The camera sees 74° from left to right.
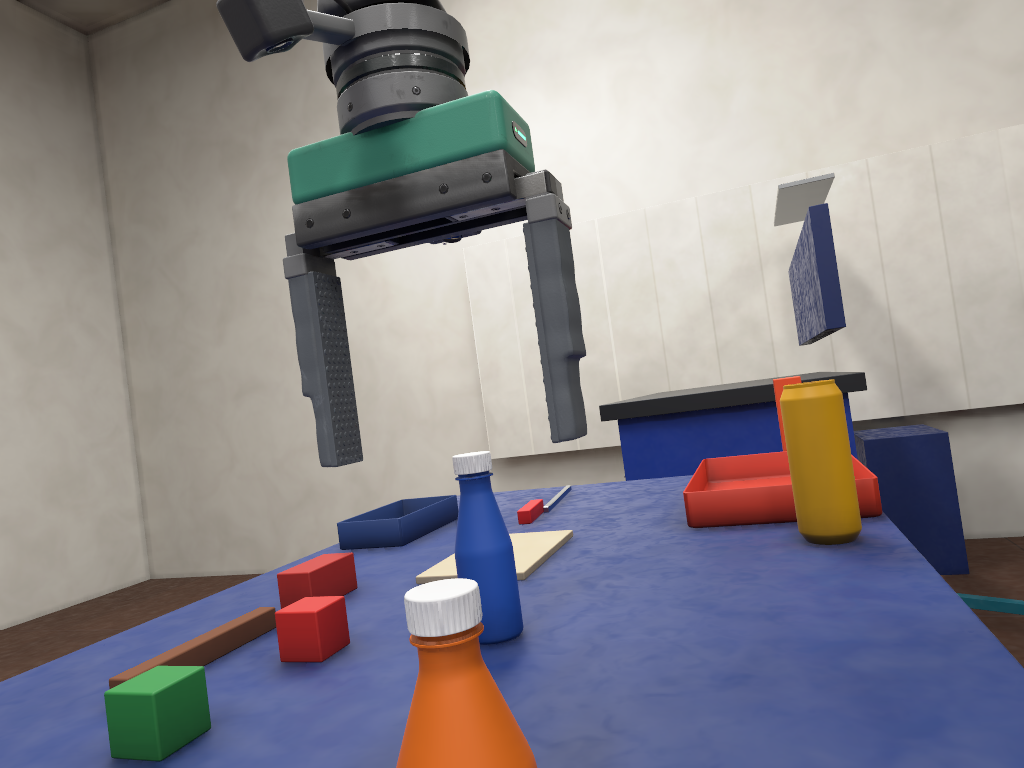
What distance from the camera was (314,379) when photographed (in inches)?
13.26

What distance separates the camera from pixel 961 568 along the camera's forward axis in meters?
3.09

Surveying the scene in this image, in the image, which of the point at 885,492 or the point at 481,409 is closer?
the point at 885,492

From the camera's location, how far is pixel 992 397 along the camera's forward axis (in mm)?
3487

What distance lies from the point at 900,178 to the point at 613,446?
216.7 centimetres

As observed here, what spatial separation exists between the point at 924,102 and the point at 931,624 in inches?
160.65

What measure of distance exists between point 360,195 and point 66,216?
20.389 ft

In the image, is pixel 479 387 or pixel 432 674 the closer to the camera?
pixel 432 674

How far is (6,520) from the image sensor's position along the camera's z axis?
15.172 feet

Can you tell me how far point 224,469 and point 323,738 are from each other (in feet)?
17.54

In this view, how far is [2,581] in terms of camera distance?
4549 millimetres

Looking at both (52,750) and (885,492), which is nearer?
(52,750)

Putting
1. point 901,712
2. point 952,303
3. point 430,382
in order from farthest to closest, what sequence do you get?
point 430,382 → point 952,303 → point 901,712

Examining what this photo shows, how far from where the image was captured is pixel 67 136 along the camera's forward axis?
5445mm

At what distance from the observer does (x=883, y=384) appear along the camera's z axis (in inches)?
143.86

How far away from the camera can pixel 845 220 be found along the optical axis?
3.70 meters

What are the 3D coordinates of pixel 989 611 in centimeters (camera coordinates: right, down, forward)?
(184.9, 88.1, 262.8)

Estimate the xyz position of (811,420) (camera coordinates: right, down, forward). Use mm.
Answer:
(329, 40, 746)

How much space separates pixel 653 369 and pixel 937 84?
2.14m

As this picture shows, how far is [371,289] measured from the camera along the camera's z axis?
15.916 ft

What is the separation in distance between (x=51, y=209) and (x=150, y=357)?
1.31 metres

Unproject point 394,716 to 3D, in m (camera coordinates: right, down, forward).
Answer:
(-0.080, 0.227, 0.463)

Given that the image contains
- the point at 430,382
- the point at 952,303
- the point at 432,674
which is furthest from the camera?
the point at 430,382
